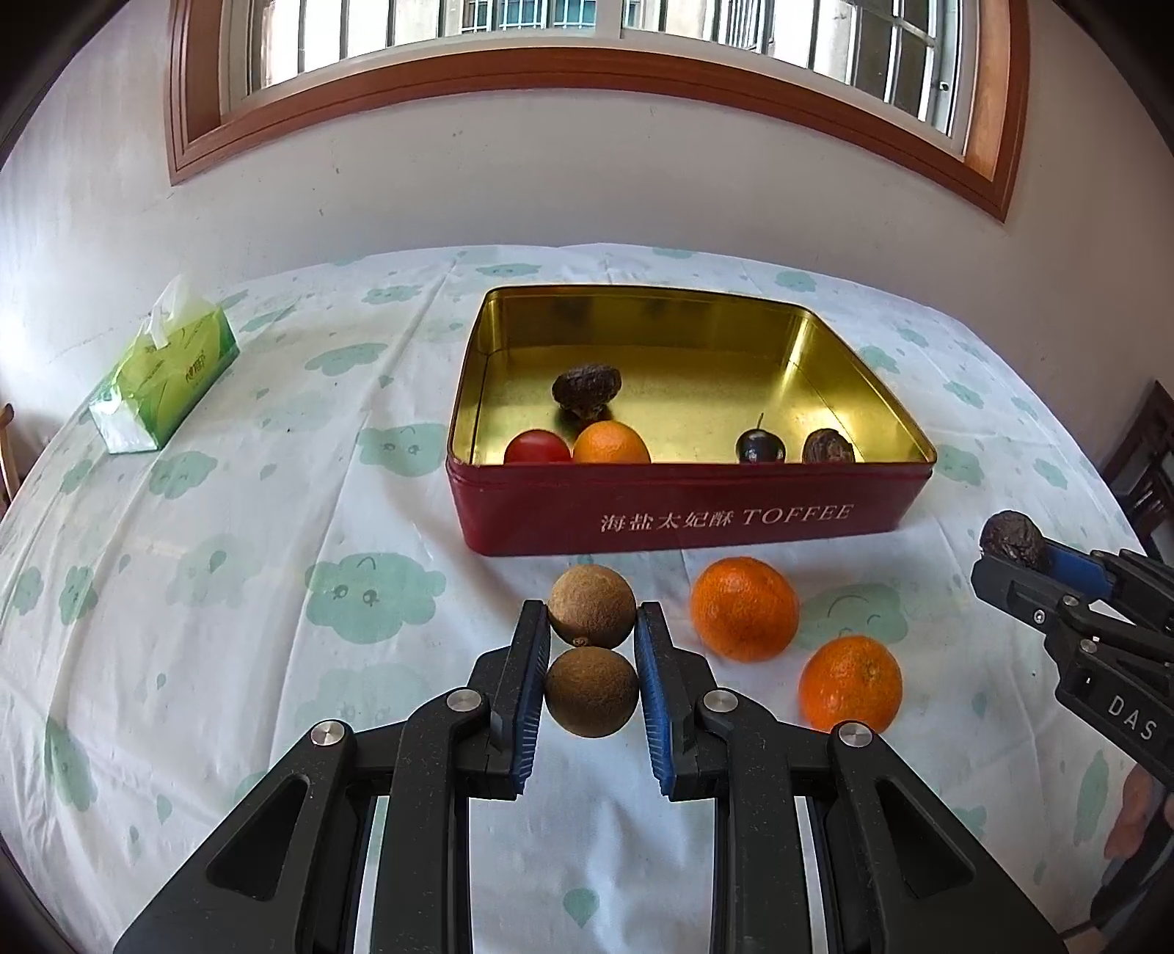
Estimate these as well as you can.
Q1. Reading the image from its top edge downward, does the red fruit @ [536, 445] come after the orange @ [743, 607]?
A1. No

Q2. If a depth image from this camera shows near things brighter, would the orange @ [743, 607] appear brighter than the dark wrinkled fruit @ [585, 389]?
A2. Yes

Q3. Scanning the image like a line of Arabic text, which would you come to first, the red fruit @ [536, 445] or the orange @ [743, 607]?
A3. The orange

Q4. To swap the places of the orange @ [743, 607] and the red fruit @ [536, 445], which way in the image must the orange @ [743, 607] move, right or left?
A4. Left

